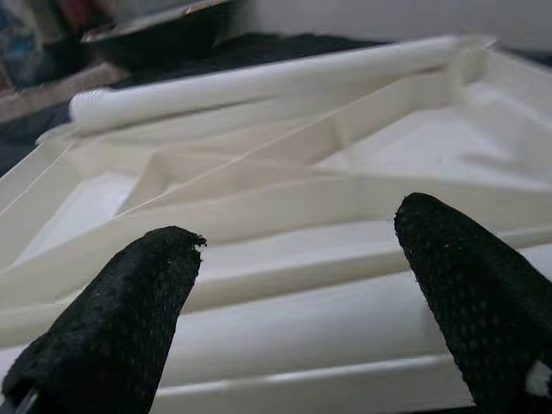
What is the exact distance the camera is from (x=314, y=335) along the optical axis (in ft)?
0.379

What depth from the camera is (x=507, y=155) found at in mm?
211

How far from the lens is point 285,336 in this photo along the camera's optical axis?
118mm

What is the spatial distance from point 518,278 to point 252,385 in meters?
0.086

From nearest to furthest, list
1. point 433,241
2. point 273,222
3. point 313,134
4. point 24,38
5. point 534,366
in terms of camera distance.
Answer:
point 534,366
point 433,241
point 273,222
point 313,134
point 24,38

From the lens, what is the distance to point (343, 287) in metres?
0.129

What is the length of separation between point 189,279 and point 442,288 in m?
0.062

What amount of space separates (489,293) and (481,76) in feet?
0.992

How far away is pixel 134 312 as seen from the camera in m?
0.063

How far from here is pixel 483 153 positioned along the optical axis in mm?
221

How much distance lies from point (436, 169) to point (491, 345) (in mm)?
175

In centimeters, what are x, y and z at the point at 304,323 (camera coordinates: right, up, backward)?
(0.8, -4.0, -12.0)

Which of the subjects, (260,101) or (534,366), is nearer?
(534,366)

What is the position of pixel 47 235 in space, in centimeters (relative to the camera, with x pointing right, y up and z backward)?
(-18.2, -2.2, -27.1)

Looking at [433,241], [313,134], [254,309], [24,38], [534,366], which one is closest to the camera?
[534,366]

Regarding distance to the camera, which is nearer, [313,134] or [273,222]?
[273,222]

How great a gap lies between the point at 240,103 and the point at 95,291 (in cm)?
29.1

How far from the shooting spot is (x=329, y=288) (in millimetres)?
131

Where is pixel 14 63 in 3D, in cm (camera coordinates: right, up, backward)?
(-67.7, 36.4, -88.6)

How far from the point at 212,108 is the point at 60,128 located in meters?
0.180

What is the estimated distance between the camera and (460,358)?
0.073 meters

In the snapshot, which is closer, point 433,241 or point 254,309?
point 433,241

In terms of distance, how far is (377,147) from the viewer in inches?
10.39
